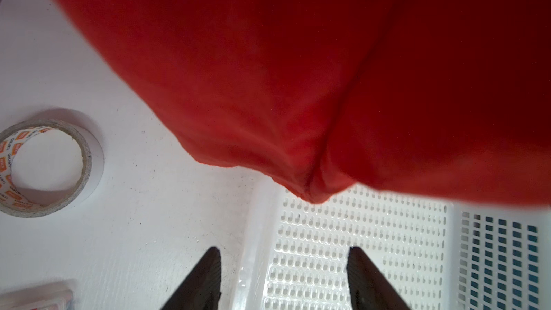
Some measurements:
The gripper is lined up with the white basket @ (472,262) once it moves 262 millimetres right and 209 millimetres down.
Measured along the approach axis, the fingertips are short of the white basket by 146 millimetres.
